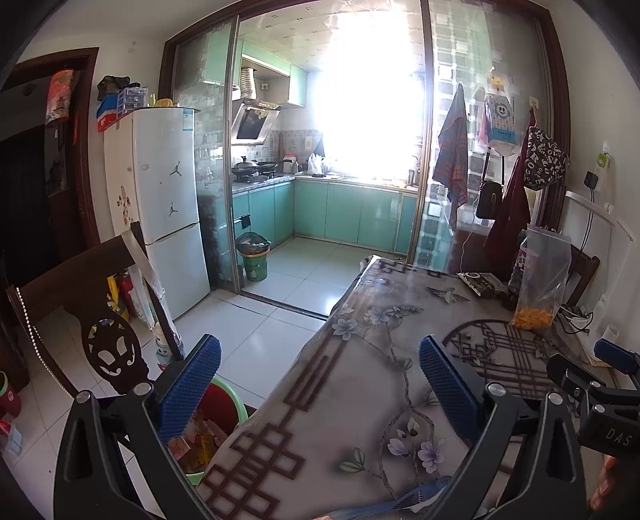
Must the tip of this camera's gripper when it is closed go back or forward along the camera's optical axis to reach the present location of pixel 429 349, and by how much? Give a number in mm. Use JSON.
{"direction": "back", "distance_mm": 32}

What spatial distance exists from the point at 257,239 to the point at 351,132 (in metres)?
1.890

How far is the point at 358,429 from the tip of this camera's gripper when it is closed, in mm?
262

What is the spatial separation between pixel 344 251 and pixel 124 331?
2416 millimetres

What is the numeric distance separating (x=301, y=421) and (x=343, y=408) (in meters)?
0.067

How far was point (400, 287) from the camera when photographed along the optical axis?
65.3 centimetres

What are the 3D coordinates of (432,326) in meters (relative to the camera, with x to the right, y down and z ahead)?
(0.254, 0.129, 0.508)

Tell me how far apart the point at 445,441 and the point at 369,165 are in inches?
120.19

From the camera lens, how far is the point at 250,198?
2147mm

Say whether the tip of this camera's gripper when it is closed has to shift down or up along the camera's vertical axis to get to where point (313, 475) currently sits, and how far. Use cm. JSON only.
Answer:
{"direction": "down", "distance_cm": 22.6}

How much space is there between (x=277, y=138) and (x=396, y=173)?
172.2 cm

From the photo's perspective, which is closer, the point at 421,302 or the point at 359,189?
the point at 421,302

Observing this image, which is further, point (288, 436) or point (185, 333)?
point (185, 333)

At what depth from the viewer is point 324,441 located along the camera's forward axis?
0.278m

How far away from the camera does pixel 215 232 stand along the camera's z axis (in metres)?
1.789

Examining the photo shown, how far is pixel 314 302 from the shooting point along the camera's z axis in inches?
73.27

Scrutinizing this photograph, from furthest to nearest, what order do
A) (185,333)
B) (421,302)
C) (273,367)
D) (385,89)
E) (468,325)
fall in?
(385,89) > (185,333) > (273,367) > (421,302) > (468,325)

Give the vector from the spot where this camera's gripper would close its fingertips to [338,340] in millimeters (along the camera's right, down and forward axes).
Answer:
(35, 104, 338)

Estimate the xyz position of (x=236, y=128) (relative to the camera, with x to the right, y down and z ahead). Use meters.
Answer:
(-0.874, -1.457, 2.135)

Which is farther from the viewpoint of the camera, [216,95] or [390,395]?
[216,95]

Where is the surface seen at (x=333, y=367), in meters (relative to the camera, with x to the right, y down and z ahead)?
(0.023, 0.170, 0.407)

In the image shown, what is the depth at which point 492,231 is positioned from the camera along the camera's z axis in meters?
0.948

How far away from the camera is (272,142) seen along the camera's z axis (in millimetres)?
3036

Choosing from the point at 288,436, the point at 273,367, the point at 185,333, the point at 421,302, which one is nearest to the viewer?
the point at 288,436

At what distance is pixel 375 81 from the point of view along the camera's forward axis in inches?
92.39

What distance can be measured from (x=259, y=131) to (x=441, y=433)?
9.927 ft

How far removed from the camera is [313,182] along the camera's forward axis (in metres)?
2.731
